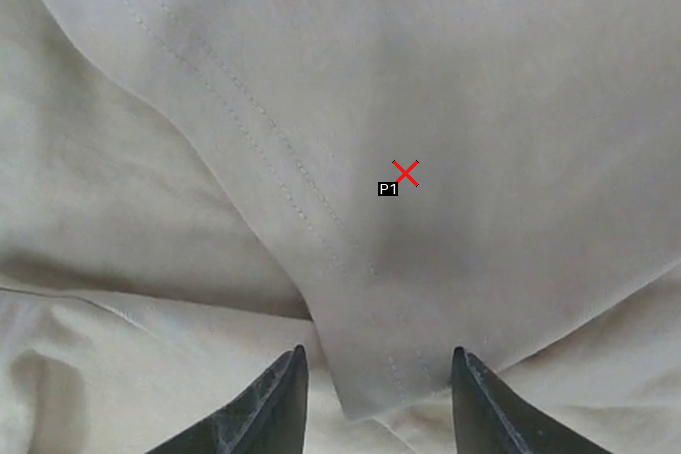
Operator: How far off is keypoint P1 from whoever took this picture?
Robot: That's 17.0 cm.
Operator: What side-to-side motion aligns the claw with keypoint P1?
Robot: 0.8 cm to the right, roughly.
